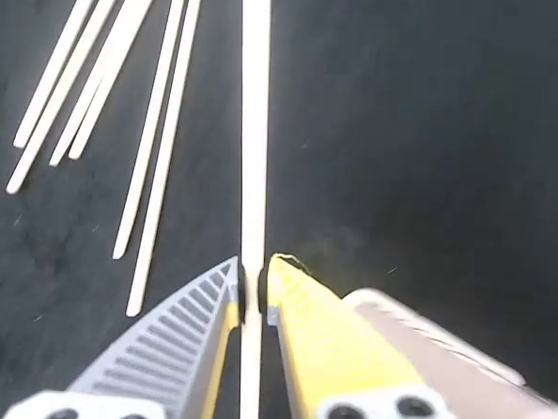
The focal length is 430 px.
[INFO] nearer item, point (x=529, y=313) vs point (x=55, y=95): point (x=55, y=95)
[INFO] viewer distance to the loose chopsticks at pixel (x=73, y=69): 0.236 m
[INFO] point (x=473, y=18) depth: 0.268 m
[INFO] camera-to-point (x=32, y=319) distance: 0.241 m
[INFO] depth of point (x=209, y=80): 0.247 m
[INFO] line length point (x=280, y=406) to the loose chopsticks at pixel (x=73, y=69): 0.232 m
